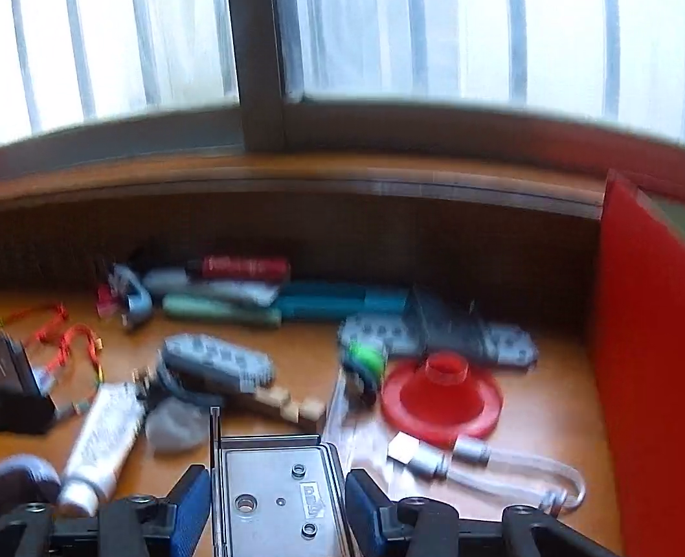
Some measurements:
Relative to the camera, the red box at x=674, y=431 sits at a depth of 15.6 centimetres.
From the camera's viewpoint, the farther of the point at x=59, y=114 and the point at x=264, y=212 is the point at x=59, y=114.
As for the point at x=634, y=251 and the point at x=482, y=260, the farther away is the point at x=482, y=260.
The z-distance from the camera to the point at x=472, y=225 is 33.9 centimetres.
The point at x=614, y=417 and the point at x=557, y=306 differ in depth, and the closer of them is the point at x=614, y=417.
